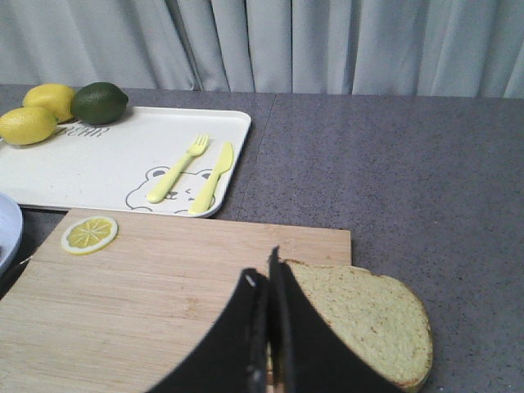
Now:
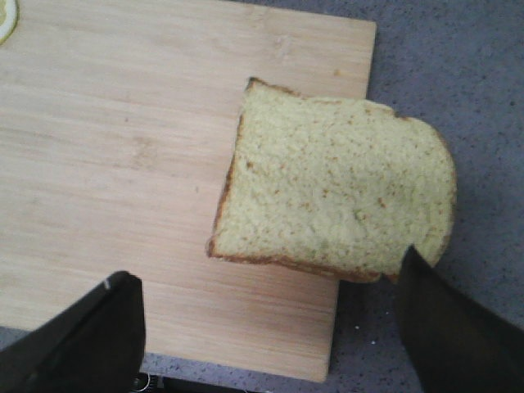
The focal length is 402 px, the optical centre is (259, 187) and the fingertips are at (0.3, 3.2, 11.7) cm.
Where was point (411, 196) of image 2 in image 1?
[395, 324]
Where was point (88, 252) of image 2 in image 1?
[140, 379]
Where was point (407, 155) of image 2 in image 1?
[386, 298]
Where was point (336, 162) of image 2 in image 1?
[334, 302]
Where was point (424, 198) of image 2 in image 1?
[405, 326]
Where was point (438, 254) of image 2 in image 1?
[426, 366]
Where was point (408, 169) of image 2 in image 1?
[389, 306]
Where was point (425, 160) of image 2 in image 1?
[399, 301]
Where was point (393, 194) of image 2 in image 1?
[381, 323]
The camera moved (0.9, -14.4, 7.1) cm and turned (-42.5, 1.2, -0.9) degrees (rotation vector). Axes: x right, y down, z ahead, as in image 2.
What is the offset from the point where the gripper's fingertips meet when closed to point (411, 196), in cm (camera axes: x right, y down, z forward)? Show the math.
Same point in image 1: (395, 324)
Lens distortion: small
Without the rotation = (395, 324) rotated by (42.5, -1.2, 0.9) degrees = (390, 13)
Shift in y = 13 - 196 = -183 px
Pixels from centre = 13 - 187 = -174 px
Depth = (focal length × move down - pixels from centre × move ahead) / shift = (402 × (-14.4) - (-174) × 7.1) / (-183) = (-5788.8 - (-1235.4)) / (-183) = -4553.4 / (-183) = 24.9 cm
Right of the camera = (x - centre x) × depth / focal length = (411 - 259) × 24.9 / 402 = 9.4 cm
Down from the camera = (y - centre y) × depth / focal length = (196 - 187) × 24.9 / 402 = 0.6 cm
Offset = (right, down, depth) - fingertips = (9.4, 0.6, 24.9) - (0.3, 3.2, 11.7) = (9.1, -2.6, 13.2) cm
Is that point where the fingertips would close? no
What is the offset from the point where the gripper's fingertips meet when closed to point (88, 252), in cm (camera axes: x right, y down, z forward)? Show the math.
Same point in image 1: (140, 379)
Lens distortion: small
Without the rotation = (140, 379) rotated by (42.5, -1.2, 0.9) degrees = (137, 63)
Shift in y = 63 - 252 = -189 px
Pixels from centre = 63 - 187 = -124 px
Depth = (focal length × move down - pixels from centre × move ahead) / shift = (402 × (-14.4) - (-124) × 7.1) / (-189) = (-5788.8 - (-880.4)) / (-189) = -4908.4 / (-189) = 26.0 cm
Right of the camera ≈ -10.9 cm
Down from the camera ≈ 4.2 cm
Offset = (right, down, depth) - fingertips = (-10.9, 4.2, 26.0) - (0.3, 3.2, 11.7) = (-11.2, 1.0, 14.3) cm
Is that point where the fingertips would close? no
